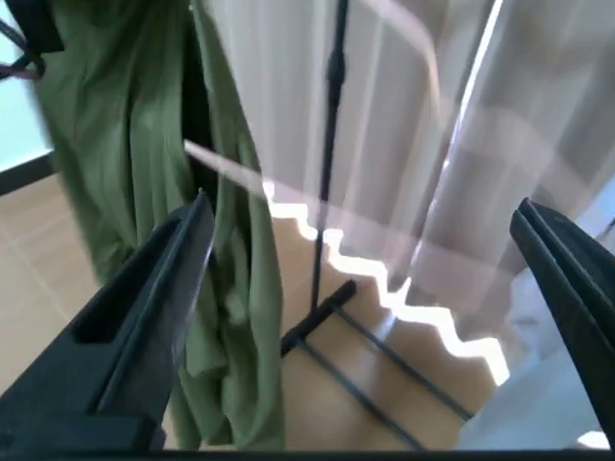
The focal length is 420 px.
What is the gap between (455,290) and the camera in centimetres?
114.3

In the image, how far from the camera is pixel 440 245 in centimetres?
106.6

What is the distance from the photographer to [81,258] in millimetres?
1405

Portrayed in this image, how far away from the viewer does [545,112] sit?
2.234 feet

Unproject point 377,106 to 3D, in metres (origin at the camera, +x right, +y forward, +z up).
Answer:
(0.156, 0.912, 0.274)

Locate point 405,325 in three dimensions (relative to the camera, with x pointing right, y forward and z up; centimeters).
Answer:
(29.6, 123.0, -28.7)

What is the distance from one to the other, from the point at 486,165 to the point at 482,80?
0.183 meters

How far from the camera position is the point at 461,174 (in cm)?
87.6

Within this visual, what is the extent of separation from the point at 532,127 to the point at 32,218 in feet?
5.199

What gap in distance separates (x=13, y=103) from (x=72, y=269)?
0.659m

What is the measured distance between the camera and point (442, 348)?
1.182 meters

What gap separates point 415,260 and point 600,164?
568mm

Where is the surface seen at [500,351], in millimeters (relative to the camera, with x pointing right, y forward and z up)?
(552, 1147, -346)

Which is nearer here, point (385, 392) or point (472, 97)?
point (472, 97)

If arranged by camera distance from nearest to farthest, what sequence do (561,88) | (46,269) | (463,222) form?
(561,88)
(463,222)
(46,269)

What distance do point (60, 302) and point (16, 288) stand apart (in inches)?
6.50

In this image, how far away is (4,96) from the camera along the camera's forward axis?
1.488 metres

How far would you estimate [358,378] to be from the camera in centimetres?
114.8

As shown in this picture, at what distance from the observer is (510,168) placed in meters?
0.793

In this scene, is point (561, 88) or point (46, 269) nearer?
point (561, 88)

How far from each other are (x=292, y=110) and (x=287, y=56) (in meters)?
0.161

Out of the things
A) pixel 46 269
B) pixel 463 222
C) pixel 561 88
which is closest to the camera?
pixel 561 88

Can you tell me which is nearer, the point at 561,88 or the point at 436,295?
the point at 561,88
